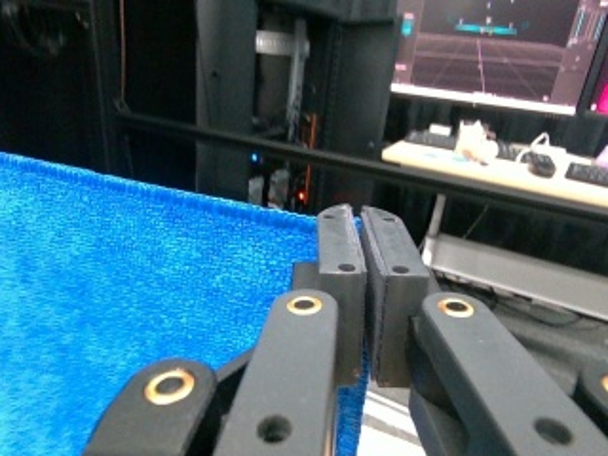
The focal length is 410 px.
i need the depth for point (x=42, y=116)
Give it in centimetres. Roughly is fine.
~128 cm
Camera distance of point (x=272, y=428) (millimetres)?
~49 mm
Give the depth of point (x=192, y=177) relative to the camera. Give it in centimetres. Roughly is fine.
~165 cm
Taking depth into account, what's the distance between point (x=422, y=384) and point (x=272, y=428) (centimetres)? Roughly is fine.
~3 cm
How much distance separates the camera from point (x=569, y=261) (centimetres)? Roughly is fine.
~167 cm
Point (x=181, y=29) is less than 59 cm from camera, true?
no
